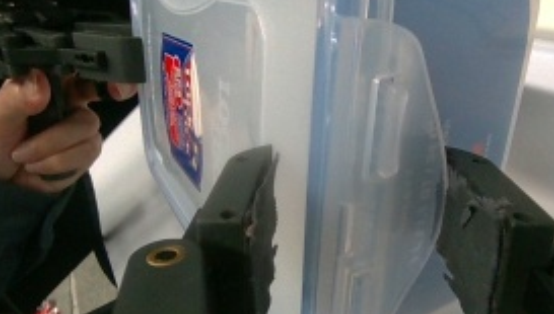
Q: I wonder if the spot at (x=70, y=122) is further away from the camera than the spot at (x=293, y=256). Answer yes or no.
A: yes
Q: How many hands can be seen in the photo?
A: one
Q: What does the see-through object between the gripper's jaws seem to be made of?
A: clear plastic
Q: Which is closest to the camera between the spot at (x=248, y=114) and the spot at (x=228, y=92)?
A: the spot at (x=248, y=114)
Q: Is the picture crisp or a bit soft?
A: a bit soft and grainy
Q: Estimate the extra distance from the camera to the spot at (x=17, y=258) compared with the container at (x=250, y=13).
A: 24.2 cm
